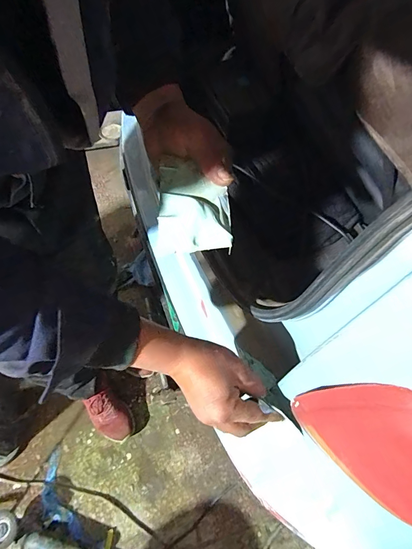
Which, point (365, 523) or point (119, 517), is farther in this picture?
point (119, 517)

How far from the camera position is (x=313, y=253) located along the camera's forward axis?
2.105 ft

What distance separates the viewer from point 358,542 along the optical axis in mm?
479

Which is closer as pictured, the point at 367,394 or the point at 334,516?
the point at 367,394

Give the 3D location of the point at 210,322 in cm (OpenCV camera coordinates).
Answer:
(0.8, 8.9, 60.9)

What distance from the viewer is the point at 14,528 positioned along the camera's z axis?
2.835 feet

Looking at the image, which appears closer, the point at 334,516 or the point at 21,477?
the point at 334,516

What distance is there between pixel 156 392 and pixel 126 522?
0.356 m

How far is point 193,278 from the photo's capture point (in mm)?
643

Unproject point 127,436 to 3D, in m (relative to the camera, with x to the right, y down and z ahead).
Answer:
(-0.241, 0.495, 1.013)

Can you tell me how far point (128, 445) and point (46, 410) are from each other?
31.8cm

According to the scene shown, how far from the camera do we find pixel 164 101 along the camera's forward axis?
14.82 inches

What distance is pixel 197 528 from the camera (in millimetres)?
933

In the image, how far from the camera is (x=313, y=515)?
0.512m

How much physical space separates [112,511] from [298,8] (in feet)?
4.083

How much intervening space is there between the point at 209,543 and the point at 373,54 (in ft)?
3.753

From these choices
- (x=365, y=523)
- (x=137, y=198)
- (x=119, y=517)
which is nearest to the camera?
(x=365, y=523)

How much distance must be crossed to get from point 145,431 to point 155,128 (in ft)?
3.174

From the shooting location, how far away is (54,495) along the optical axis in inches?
38.41

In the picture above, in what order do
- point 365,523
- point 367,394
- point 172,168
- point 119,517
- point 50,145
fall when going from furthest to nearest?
point 119,517
point 365,523
point 172,168
point 367,394
point 50,145

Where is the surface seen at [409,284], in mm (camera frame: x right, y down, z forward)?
(191, 10, 312)

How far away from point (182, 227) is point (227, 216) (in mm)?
47

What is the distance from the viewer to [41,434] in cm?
106.0
